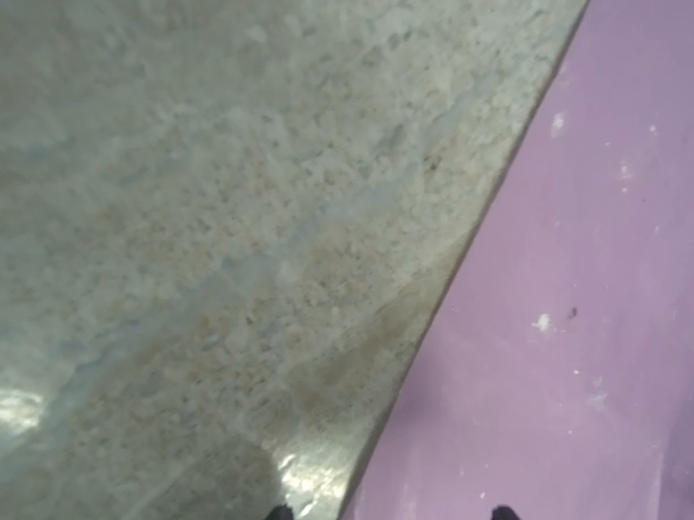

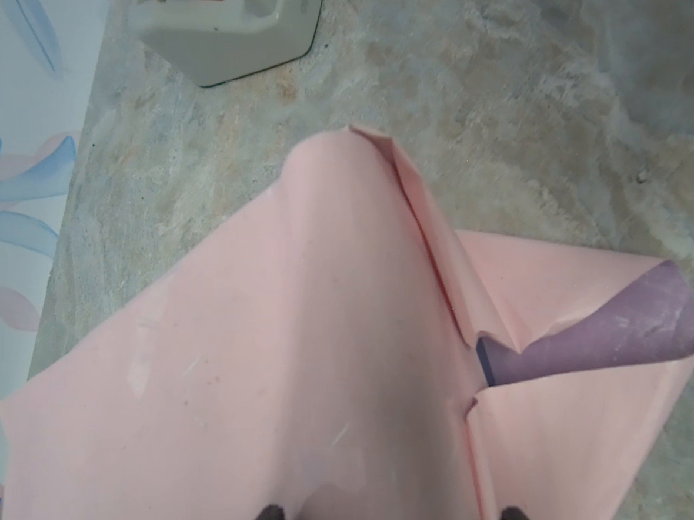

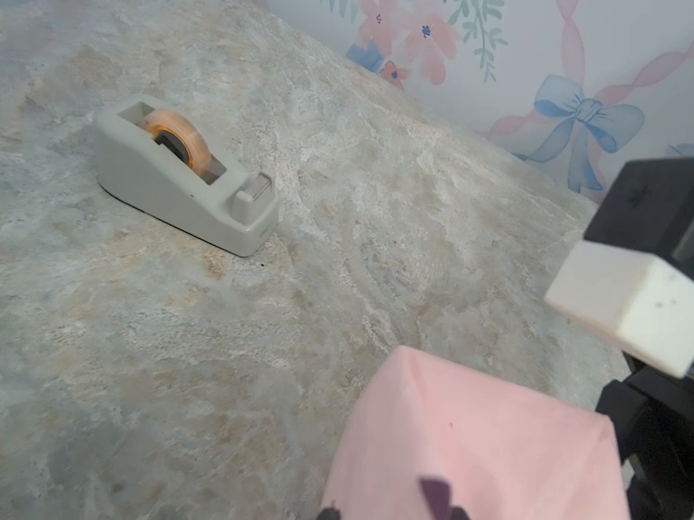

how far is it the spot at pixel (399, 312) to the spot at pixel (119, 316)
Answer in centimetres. about 18.7 centimeters
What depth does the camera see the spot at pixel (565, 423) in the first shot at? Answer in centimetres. about 13.1 centimeters
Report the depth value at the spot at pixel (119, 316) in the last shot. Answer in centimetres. about 25.5 centimeters
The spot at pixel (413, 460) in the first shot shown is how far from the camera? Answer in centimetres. about 11.2 centimeters
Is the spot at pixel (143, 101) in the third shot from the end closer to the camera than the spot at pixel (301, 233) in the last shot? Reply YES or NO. YES
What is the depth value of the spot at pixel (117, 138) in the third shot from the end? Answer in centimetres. about 8.1 centimeters
